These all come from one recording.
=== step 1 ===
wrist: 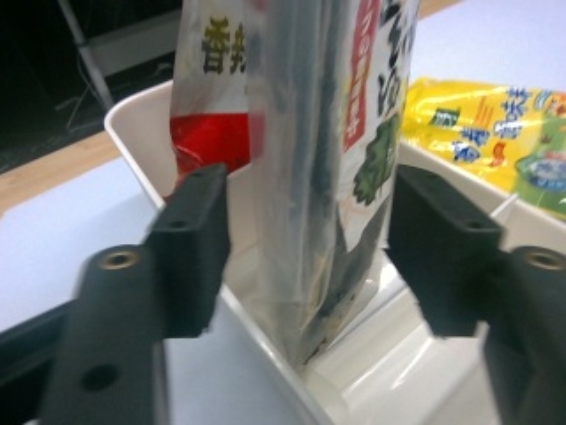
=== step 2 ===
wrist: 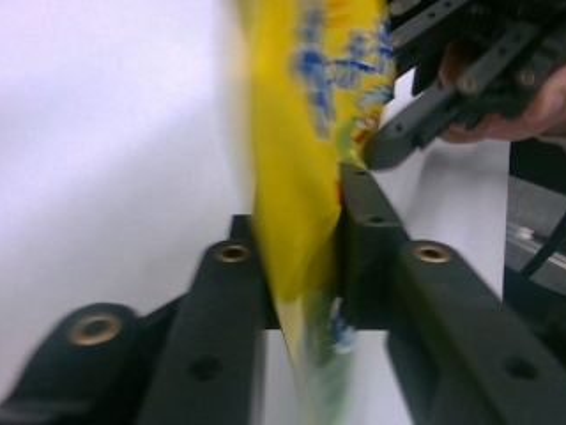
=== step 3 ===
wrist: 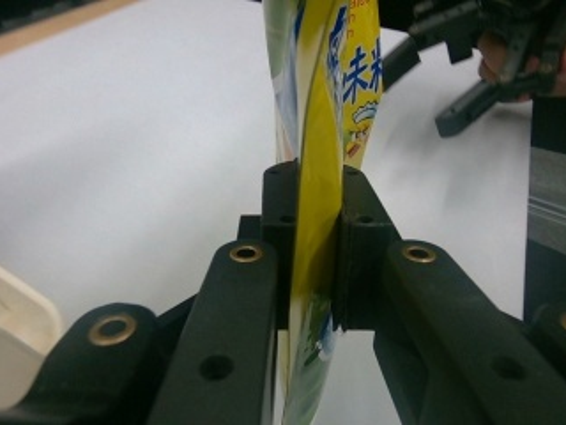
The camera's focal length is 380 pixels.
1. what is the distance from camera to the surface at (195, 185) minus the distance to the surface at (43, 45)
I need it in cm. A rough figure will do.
-16
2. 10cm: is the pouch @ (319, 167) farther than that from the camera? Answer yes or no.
No.
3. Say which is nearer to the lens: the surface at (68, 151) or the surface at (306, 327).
surface at (306, 327)
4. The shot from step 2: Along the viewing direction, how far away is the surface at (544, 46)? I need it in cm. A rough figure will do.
16
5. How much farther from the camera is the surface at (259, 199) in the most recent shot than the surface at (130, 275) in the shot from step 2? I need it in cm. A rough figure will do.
9
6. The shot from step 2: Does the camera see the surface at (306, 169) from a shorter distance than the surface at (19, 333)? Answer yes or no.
Yes.
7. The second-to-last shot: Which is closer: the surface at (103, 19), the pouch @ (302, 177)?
pouch @ (302, 177)
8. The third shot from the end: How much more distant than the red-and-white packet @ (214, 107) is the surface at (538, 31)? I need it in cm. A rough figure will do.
26
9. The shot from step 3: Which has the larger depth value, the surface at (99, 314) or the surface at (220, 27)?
surface at (220, 27)
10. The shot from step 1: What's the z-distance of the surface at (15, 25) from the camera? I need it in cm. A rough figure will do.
131
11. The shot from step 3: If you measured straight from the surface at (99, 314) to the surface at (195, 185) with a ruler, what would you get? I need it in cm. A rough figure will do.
22
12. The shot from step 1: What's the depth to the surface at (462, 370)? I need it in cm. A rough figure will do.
18
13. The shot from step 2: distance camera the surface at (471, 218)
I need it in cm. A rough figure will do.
26
